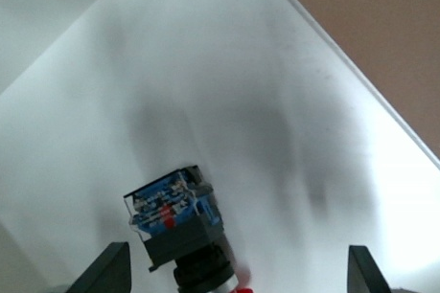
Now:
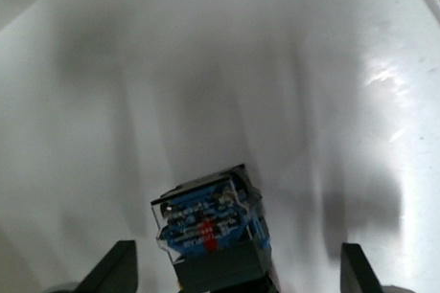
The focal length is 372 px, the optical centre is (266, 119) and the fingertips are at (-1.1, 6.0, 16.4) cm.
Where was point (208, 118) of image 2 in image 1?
[167, 133]
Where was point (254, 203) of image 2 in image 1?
[205, 193]
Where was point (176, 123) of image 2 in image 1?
[143, 138]
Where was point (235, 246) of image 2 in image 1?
[187, 221]
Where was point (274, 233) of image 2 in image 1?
[226, 217]
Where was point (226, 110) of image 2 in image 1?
[180, 126]
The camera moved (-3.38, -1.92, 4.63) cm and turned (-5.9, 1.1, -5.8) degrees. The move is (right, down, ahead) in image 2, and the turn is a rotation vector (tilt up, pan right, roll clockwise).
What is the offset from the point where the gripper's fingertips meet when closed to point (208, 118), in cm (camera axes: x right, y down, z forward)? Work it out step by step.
Match in image 1: (167, 133)
Lens distortion: small
Without the rotation = (167, 133) rotated by (5.9, -1.1, 5.8) degrees = (160, 84)
Parallax in x = 160 - 208 = -48 px
Pixels from centre = 160 - 266 = -106 px
Depth = (focal length · move right - pixels from centre · move ahead) / parallax = (372 · (-3.38) - (-106) · 4.63) / (-48) = (-1257.36 - (-490.78)) / (-48) = -766.58 / (-48) = 16.0 cm
Right of the camera = (x - centre x) · depth / focal length = (208 - 266) · 16.0 / 372 = -2.5 cm
Down from the camera = (y - centre y) · depth / focal length = (118 - 119) · 16.0 / 372 = 0.0 cm
From the fingertips = (right, down, depth) - fingertips = (-2.5, 0.0, 16.0) - (-1.1, 6.0, 16.4) = (-1.4, -6.0, -0.4) cm
Between the fingers? no
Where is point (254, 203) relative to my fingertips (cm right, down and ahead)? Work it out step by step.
Match in image 1: (205, 193)
Lens distortion: small
Without the rotation = (205, 193) rotated by (5.9, -1.1, 5.8) degrees = (193, 147)
Parallax in x = 193 - 254 = -61 px
Pixels from centre = 193 - 266 = -73 px
Depth = (focal length · move right - pixels from centre · move ahead) / parallax = (372 · (-3.38) - (-73) · 4.63) / (-61) = (-1257.36 - (-337.99)) / (-61) = -919.37 / (-61) = 15.1 cm
Right of the camera = (x - centre x) · depth / focal length = (254 - 266) · 15.1 / 372 = -0.5 cm
Down from the camera = (y - centre y) · depth / focal length = (203 - 119) · 15.1 / 372 = 3.4 cm
From the fingertips = (right, down, depth) - fingertips = (-0.5, 3.4, 15.1) - (-1.1, 6.0, 16.4) = (0.6, -2.6, -1.3) cm
Between the fingers? no
